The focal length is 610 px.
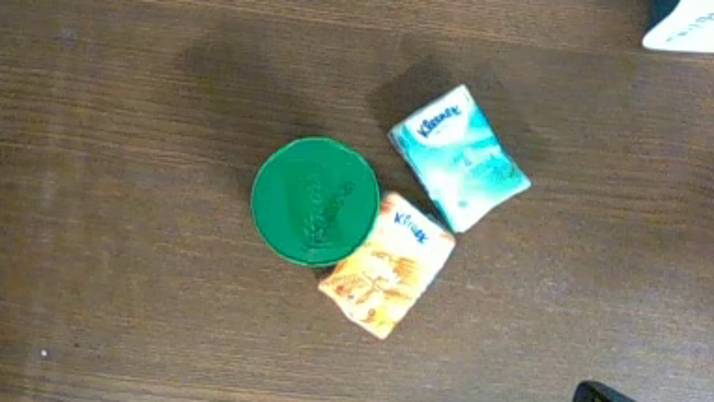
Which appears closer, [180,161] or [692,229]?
[180,161]

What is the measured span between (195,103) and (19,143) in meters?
0.119

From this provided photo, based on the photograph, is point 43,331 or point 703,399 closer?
point 43,331

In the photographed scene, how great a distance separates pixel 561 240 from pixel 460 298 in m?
0.075

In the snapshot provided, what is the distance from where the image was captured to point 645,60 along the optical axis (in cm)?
41.9

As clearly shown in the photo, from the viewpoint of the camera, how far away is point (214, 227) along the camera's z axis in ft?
1.264

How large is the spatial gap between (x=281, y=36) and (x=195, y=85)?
0.064 meters

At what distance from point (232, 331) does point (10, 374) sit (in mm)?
149

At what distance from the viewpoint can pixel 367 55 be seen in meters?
0.399

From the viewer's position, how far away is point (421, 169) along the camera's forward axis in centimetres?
37.3

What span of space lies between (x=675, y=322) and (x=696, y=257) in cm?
4.4

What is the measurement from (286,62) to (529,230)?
0.624 feet

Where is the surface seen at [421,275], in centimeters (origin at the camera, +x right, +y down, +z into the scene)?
(3.7, 4.5, 37.5)

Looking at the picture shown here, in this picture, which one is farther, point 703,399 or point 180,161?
point 703,399

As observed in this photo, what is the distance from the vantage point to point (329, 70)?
396 mm

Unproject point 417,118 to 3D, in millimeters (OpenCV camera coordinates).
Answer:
(35, -49, 373)

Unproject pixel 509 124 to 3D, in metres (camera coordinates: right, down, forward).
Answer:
(0.096, -0.049, 0.408)

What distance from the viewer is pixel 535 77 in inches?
16.17

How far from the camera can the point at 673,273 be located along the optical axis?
1.365 ft

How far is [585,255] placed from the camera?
411mm

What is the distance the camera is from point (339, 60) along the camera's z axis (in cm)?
39.7
